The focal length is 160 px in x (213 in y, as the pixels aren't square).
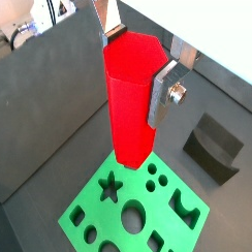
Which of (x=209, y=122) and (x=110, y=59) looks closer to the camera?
(x=110, y=59)

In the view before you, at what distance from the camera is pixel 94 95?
0.498 metres

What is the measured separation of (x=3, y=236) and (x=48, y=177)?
0.126 metres

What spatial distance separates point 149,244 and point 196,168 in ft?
0.654

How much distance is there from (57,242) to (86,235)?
0.074 meters

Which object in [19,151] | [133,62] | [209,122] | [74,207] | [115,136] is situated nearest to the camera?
[133,62]

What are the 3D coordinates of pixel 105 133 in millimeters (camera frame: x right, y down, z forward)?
(-60, 17, 479)

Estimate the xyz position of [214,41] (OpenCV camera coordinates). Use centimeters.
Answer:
(3.8, -2.7, 6.9)

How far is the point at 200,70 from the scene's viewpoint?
601 millimetres

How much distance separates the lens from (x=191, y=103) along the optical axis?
1.779 feet

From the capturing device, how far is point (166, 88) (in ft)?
0.350

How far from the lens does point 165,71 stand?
0.110 metres

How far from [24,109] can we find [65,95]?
10.5cm

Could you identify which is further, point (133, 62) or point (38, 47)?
point (38, 47)

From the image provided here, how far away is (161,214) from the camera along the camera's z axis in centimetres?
34.1

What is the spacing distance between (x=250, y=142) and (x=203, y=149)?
19.7 cm

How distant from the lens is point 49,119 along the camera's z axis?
425mm

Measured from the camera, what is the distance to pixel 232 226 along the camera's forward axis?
382 mm

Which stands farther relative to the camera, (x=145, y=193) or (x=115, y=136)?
(x=145, y=193)

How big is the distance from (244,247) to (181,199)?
16.8cm

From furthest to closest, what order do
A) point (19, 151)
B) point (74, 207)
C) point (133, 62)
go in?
point (19, 151) > point (74, 207) > point (133, 62)

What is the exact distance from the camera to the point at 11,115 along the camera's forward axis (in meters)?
0.369

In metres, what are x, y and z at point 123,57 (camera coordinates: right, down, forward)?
(-0.002, -0.040, 0.127)
